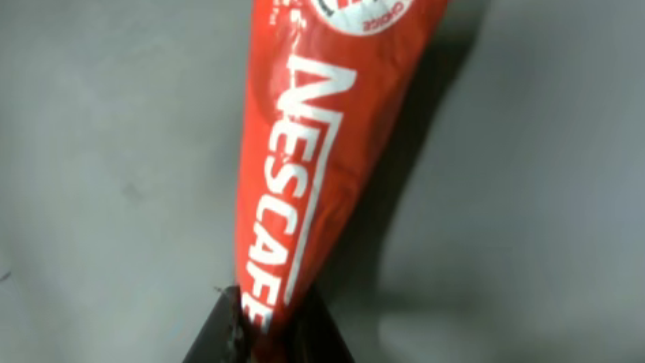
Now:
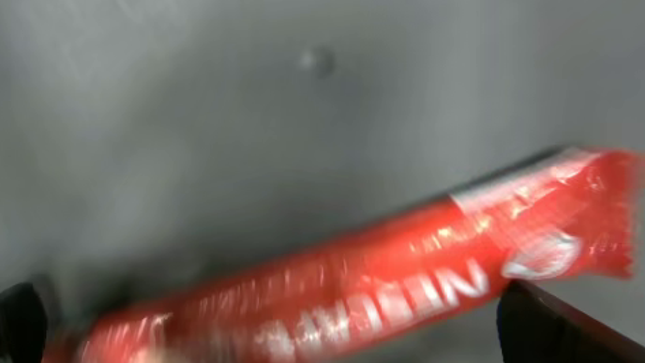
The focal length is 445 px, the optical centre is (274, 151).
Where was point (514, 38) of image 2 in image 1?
[440, 355]
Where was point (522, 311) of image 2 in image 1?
on the gripper
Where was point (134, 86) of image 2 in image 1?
[124, 326]
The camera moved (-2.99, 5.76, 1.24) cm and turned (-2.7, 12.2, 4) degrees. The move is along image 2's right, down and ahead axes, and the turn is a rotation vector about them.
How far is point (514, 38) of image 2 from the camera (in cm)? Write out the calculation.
Same point in image 1: (440, 355)
Lens distortion: small
Without the rotation = (440, 355) rotated by (2.7, -12.2, -4) degrees = (348, 312)
Disparity in y = 312 - 38 = 274 px
Pixels from centre = 312 - 151 = 161 px
Depth = (focal length × move down - pixels from centre × move ahead) / disparity = (445 × 5.76 - 161 × 1.24) / 274 = (2563.2 - 199.64) / 274 = 2363.56 / 274 = 8.6 cm
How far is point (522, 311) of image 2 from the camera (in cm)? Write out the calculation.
Same point in image 1: it moves with the camera, so can't triangulate
Estimated depth ≈ 8.5 cm
